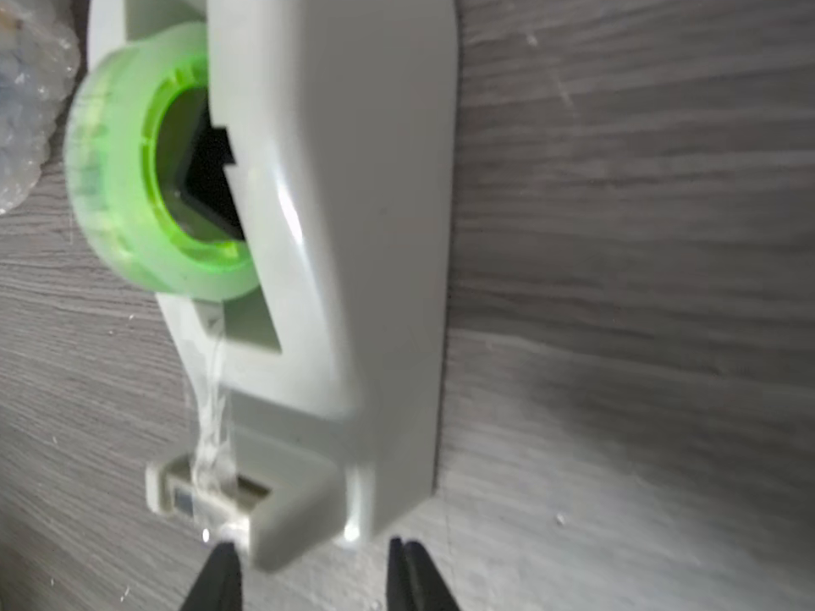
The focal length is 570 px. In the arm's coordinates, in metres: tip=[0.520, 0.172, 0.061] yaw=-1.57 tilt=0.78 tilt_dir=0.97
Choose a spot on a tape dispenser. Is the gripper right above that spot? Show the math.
Tape dispenser: at (335, 125)
Spot straight below the gripper: (403, 516)
Gap right in the image ≈ -0.001 m
Gap up in the image ≈ 0.067 m
Image right, in the arm's axes = (cos(yaw), sin(yaw)) = (cos(-1.57), sin(-1.57)) = (0.001, -1.000)
Image up, in the arm's axes = (-sin(yaw), cos(yaw)) = (1.000, 0.001)
Move = gap right × image right + gap up × image up = -0.001 × (0.001, -1.000) + 0.067 × (1.000, 0.001) = (0.067, 0.001) m
New position = tip + move = (0.520, 0.172) + (0.067, 0.001) = (0.587, 0.173) m
Distance to move = √(0.067² + 0.001²) = 0.067 m
Lined up (within 0.02 m)? 0.067 ≥ 0.02, so no
